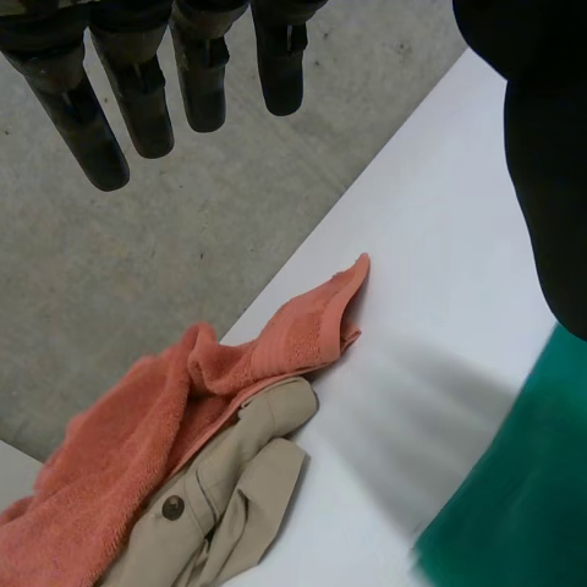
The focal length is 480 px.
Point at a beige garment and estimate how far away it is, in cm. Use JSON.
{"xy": [229, 489], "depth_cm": 32.5}
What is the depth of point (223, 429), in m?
0.38
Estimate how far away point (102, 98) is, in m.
0.59
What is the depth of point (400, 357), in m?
0.34
